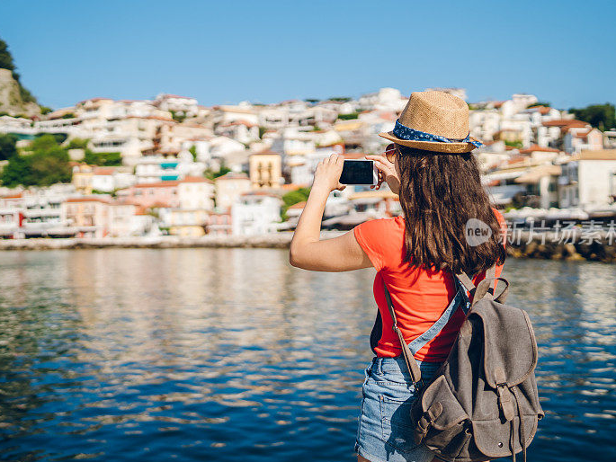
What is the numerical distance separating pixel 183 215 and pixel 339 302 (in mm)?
51683

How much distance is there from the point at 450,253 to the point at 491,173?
58.3 meters

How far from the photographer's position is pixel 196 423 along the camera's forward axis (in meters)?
6.83

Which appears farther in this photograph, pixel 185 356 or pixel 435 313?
pixel 185 356

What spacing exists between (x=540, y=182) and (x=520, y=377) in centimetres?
5066

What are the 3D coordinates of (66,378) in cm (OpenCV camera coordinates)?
(-373, 228, 904)

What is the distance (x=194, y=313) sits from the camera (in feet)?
53.4

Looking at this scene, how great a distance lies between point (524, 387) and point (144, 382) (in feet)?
25.7

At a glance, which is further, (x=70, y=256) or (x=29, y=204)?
(x=29, y=204)

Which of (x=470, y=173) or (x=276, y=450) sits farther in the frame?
(x=276, y=450)

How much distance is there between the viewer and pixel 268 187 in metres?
73.0

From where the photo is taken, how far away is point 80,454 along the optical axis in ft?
19.4

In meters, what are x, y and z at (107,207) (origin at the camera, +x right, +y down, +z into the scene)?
(-23.76, -2.82, 69.57)

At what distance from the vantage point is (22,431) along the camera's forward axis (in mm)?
6606

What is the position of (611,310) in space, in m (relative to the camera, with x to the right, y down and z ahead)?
(7.68, 2.02, 14.95)

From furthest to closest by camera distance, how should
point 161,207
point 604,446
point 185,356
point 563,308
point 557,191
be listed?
point 161,207 → point 557,191 → point 563,308 → point 185,356 → point 604,446

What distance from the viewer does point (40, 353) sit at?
11.1 m

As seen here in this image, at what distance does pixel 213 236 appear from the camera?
63.0 m

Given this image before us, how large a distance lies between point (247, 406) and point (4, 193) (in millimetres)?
77967

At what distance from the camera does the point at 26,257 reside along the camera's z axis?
52.4m

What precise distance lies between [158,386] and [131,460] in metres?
2.78

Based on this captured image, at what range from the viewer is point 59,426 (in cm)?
674

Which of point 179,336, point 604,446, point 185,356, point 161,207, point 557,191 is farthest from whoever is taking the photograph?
point 161,207
